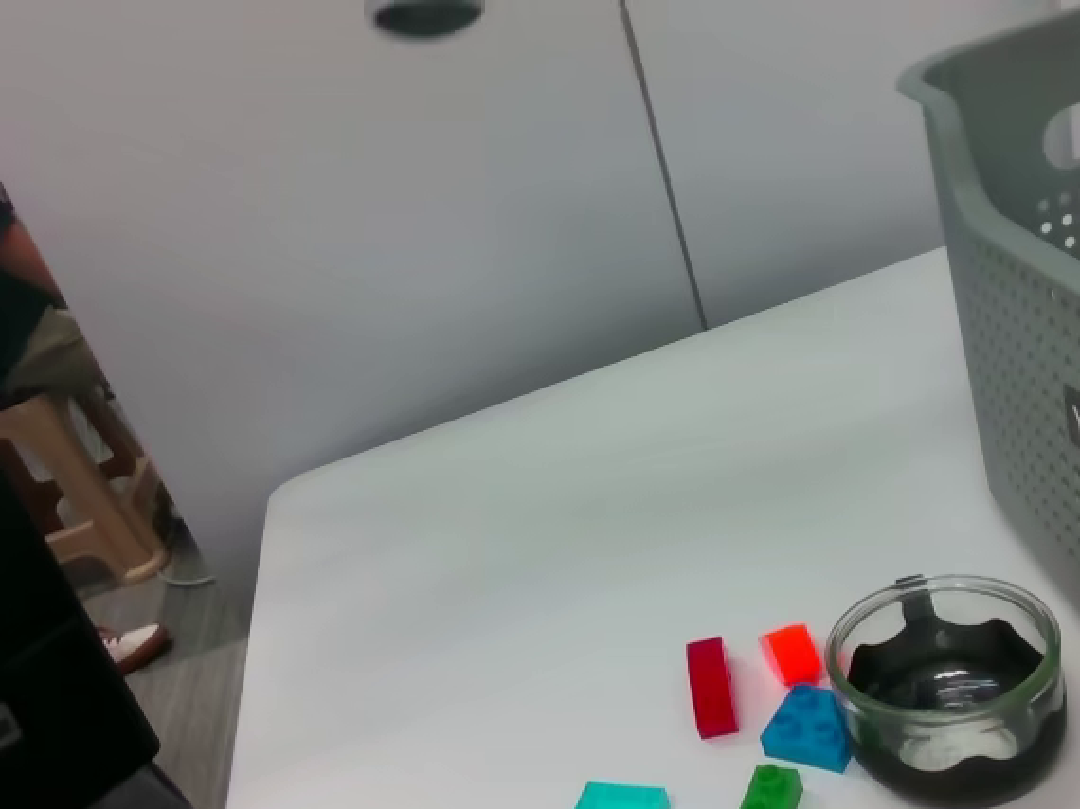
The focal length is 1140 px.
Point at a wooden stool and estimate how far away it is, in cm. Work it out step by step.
Pixel: (116, 531)
Endpoints: (33, 398), (145, 576)
Size in the image = √((145 - 33)² + (576 - 398)²) = 210 px
Physical size ≈ 35.8 cm
Depth = focal length × physical size / size in the image = 1140 × 35.8 / 210 = 194.3 cm
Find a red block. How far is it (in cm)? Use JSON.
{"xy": [705, 654], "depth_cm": 47.3}
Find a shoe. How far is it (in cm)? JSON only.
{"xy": [133, 648], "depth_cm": 180.8}
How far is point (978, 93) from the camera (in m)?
0.48
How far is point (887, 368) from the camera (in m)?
0.67
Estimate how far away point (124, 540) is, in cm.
203.6
